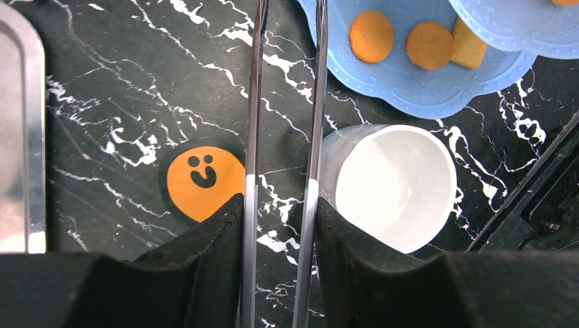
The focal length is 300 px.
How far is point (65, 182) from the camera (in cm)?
23.7
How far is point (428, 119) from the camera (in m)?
0.287
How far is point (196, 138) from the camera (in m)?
0.250
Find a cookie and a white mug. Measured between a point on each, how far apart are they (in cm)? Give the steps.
Cookie: at (371, 30), depth ≈ 25.1 cm
White mug: at (386, 169), depth ≈ 25.4 cm
Offset across the image ≈ 12.0 cm
Depth offset = 25.4 - 25.1 = 0.3 cm
Total distance = √(offset across the image² + depth offset²) = √(12.0² + 0.3²) = 12.0 cm
